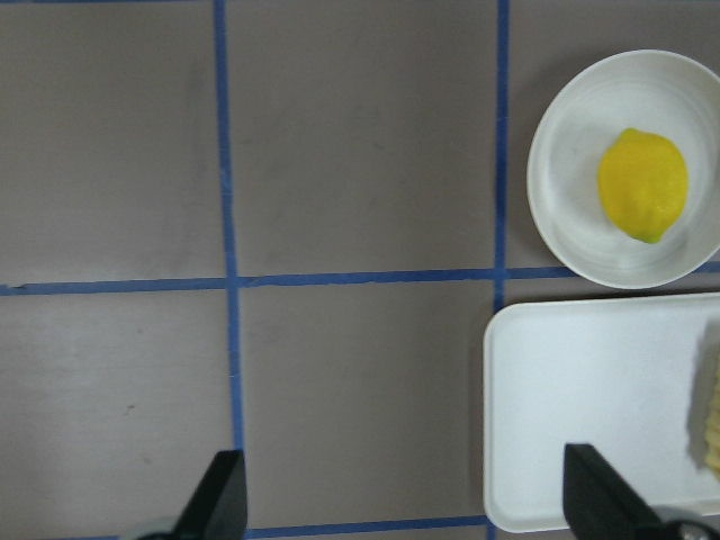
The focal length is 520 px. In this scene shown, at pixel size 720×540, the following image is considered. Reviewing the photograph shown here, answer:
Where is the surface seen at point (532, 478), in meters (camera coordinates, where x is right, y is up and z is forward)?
(0.159, -0.204, 0.498)

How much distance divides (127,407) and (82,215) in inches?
6.85

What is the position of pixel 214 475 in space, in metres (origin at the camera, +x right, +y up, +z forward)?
(-0.038, -0.052, 0.130)

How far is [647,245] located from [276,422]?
37.4 centimetres

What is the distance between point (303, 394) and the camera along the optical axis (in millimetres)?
474

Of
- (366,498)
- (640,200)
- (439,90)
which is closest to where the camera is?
(640,200)

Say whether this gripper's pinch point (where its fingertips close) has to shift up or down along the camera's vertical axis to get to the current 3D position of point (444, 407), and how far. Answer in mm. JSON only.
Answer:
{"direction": "down", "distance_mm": 72}

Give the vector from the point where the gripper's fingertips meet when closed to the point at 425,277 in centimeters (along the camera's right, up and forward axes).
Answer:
(4.2, 5.0, 30.8)

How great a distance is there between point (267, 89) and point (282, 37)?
1.73 inches

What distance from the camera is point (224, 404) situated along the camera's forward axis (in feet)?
1.545

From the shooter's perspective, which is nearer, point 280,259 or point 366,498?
point 280,259

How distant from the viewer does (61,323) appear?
1.483 feet

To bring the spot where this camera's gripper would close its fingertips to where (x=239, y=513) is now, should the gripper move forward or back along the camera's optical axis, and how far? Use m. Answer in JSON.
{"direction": "back", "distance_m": 0.021}

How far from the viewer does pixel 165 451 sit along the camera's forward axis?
0.474m

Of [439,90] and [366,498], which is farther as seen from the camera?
[366,498]

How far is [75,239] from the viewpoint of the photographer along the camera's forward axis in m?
0.443

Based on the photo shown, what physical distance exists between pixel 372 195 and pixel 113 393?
0.291 metres

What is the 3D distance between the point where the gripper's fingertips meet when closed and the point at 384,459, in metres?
0.350

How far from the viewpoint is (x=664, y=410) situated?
0.497 metres

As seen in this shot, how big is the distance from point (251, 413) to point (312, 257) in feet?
0.505

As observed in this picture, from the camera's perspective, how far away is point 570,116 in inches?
17.76

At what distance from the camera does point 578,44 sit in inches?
17.63

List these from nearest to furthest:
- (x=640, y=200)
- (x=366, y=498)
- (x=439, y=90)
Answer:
(x=640, y=200), (x=439, y=90), (x=366, y=498)

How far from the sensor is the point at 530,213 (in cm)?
46.5

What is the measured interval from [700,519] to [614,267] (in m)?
0.277

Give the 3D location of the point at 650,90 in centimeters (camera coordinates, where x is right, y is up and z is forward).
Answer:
(24.7, 15.3, 45.1)

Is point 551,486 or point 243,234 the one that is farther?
point 551,486
